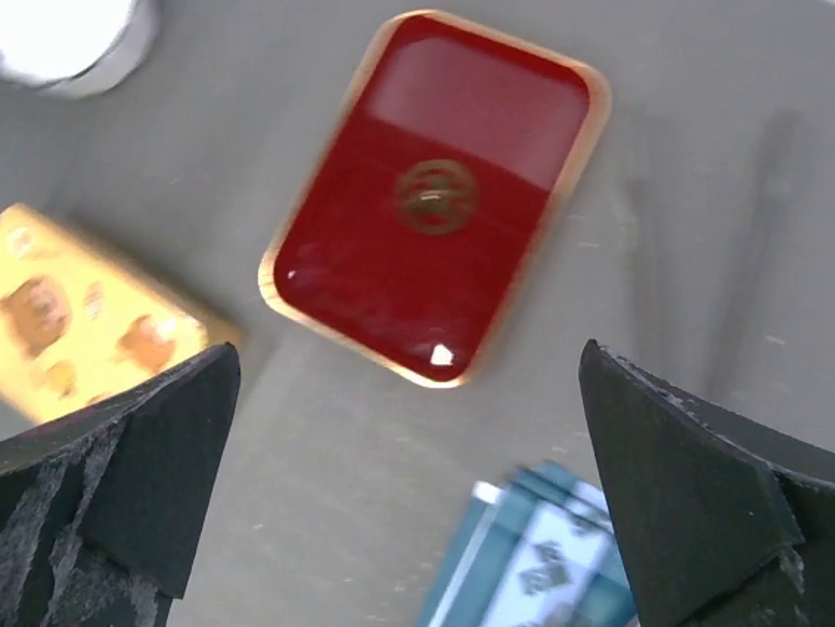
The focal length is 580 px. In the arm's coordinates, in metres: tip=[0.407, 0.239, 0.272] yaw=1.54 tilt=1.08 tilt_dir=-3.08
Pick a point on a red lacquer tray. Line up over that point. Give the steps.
Red lacquer tray: pixel (471, 126)
Spot straight below the gripper: (475, 379)
Offset right in the image ≈ -0.001 m
Offset up in the image ≈ 0.180 m
Image right, in the arm's axes = (cos(yaw), sin(yaw)) = (cos(1.54), sin(1.54)) = (0.031, 1.000)
Image up, in the arm's axes = (-sin(yaw), cos(yaw)) = (-1.000, 0.031)
Move = offset right × image right + offset up × image up = -0.001 × (0.031, 1.000) + 0.180 × (-1.000, 0.031) = (-0.180, 0.005) m
Target = tip + move = (0.407, 0.239) + (-0.180, 0.005) = (0.227, 0.244) m
Length of the move = √((-0.180)² + 0.005²) = 0.180 m
Lined up to begin with (within 0.02 m)? 0.180 ≥ 0.02, so no
